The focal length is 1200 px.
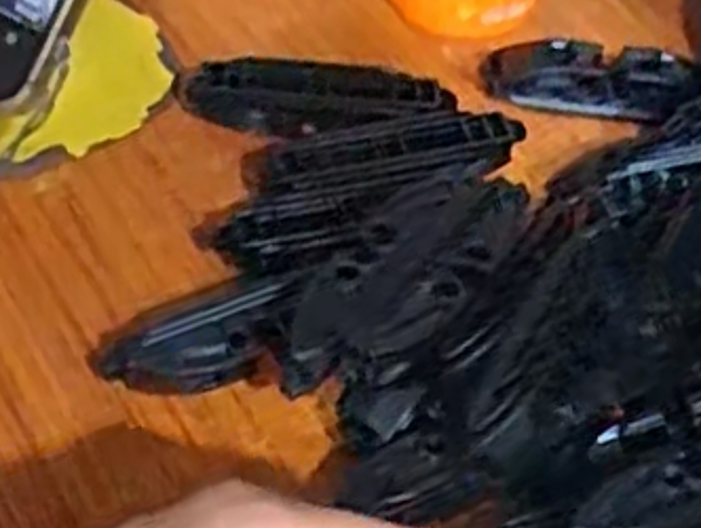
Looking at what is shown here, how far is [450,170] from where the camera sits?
0.359 m

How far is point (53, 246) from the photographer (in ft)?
1.151

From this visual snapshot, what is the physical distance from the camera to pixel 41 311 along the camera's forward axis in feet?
1.101

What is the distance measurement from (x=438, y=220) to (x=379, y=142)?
0.147ft

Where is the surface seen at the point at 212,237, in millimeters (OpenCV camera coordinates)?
(-41, -8, 354)

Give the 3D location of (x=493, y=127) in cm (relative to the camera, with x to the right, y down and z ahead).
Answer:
(4.4, -4.3, 38.0)

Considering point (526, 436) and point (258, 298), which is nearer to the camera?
point (526, 436)

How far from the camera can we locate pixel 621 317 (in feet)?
1.037

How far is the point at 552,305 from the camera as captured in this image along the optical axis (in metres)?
0.310

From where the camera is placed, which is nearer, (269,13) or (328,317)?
(328,317)

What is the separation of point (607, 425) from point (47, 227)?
17.1 cm

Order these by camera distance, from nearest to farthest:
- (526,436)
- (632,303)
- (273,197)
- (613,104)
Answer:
(526,436)
(632,303)
(273,197)
(613,104)

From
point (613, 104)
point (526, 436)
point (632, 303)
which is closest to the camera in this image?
point (526, 436)

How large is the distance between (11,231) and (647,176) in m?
0.186

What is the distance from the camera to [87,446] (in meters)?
0.313

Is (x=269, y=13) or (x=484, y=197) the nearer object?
(x=484, y=197)

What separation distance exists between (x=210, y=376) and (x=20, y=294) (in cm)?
6.4

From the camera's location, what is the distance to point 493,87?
0.400 meters

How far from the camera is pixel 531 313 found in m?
0.310

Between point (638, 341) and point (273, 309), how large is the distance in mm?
97

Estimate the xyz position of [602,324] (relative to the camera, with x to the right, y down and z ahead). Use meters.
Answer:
(0.065, 0.016, 0.313)

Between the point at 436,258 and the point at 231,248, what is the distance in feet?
0.203

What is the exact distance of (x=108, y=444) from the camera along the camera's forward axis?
31.4 cm
